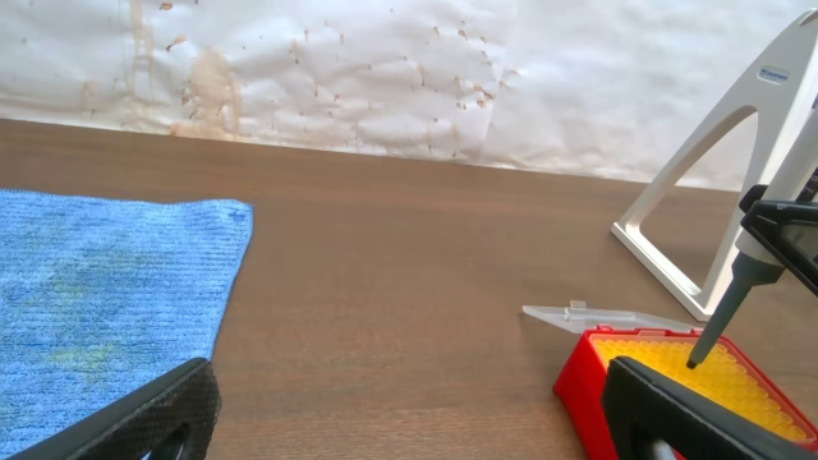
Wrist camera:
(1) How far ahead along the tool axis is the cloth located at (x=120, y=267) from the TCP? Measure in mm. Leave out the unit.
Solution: 200
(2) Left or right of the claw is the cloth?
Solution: left
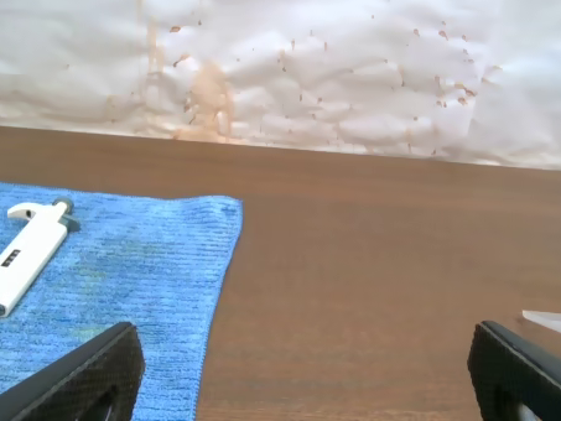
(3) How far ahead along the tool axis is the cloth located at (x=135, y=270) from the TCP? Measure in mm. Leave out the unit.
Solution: 206
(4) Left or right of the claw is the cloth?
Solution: left
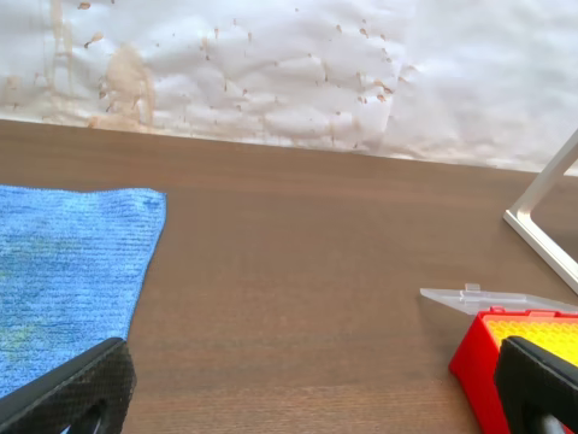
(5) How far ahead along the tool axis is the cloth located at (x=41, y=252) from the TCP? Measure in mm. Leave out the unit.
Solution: 200
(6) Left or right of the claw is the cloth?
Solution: left
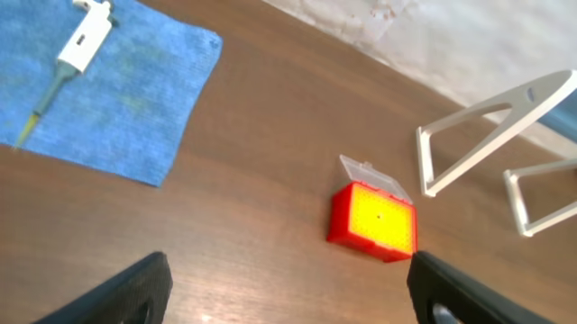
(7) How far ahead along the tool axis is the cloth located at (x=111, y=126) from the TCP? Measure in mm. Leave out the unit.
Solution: 277
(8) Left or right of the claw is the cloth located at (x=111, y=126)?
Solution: left
